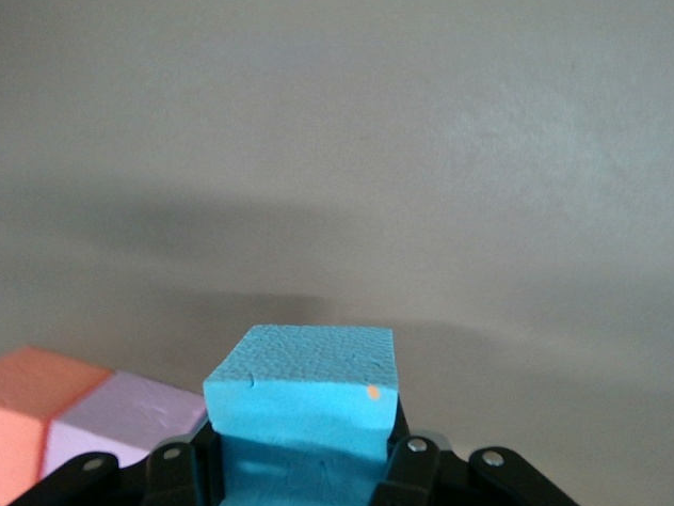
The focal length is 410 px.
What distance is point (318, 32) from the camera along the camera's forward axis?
0.218 m

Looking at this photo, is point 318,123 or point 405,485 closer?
point 405,485

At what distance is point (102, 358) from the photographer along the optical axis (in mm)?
267

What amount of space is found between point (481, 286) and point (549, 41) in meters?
0.132

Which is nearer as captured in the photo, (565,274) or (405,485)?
(405,485)

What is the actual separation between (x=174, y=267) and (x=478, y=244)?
179 millimetres

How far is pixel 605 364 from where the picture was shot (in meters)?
0.233

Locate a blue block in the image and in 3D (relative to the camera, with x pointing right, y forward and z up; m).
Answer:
(303, 409), at (-0.009, 0.115, -0.044)

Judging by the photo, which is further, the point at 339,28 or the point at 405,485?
the point at 339,28

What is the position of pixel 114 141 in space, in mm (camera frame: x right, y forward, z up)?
(-129, 240, 65)

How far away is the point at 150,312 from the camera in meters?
0.257

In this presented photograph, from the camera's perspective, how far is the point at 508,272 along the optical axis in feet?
0.754

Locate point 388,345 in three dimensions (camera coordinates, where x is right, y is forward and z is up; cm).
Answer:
(1.8, 14.5, -3.2)

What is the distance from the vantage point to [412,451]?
0.111 metres

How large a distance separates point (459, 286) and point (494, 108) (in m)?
0.098

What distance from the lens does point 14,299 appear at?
26.6 centimetres

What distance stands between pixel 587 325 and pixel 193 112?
0.828 feet

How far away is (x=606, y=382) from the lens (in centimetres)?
23.5
